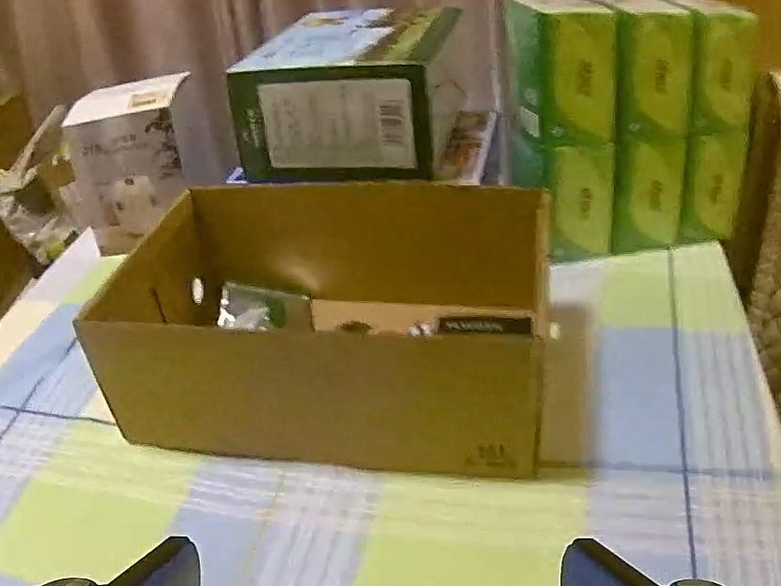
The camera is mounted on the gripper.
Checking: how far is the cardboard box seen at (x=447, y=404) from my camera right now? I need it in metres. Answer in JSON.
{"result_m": 0.453}
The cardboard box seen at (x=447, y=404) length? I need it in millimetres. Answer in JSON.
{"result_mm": 353}
